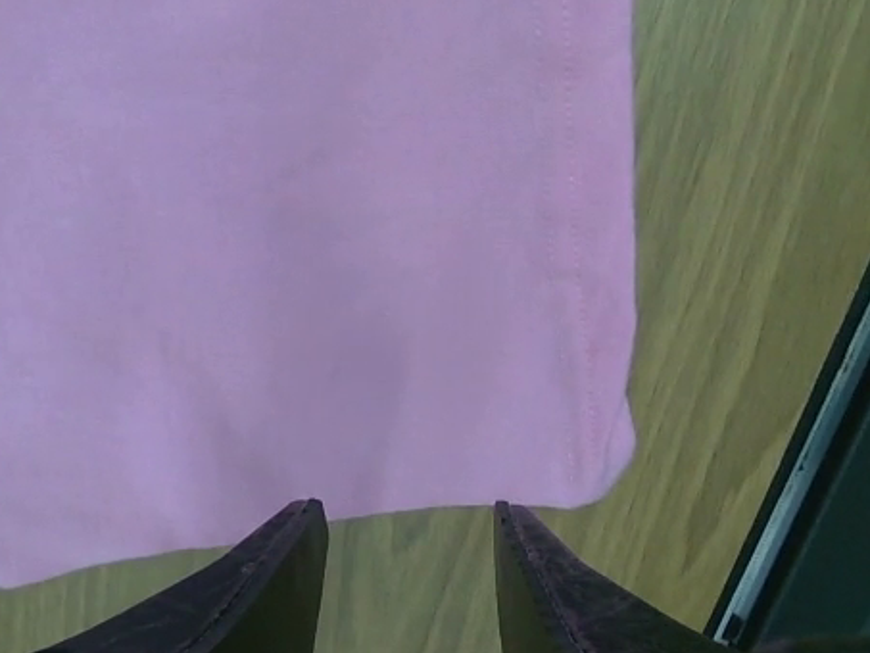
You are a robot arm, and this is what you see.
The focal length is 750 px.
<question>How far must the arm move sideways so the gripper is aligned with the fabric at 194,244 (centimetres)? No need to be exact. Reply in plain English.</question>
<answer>From here, 5 cm to the left.</answer>
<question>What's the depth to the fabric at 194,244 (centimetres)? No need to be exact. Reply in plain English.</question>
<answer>Its depth is about 18 cm.</answer>
